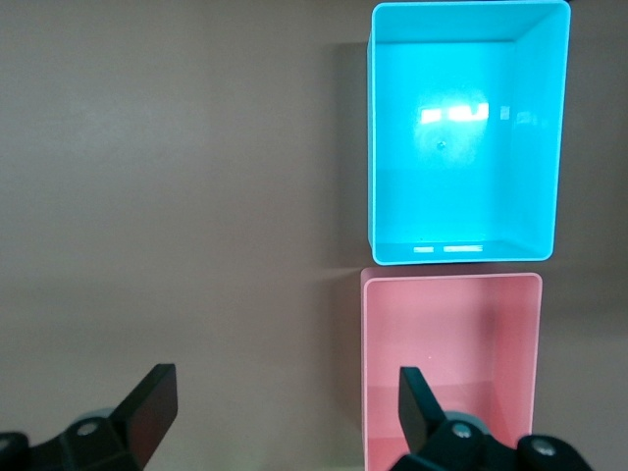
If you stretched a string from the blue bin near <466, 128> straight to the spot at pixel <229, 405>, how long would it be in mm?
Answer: 582 mm
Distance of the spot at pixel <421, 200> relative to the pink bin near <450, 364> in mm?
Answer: 275 mm
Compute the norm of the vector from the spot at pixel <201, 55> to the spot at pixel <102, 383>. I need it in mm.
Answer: 541 mm
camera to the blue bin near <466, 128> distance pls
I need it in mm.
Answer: 570 mm
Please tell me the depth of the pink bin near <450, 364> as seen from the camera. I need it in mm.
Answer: 622 mm
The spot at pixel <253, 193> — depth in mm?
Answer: 578 mm
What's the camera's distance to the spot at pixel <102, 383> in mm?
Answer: 618 mm
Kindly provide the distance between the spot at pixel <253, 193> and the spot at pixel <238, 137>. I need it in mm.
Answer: 86 mm
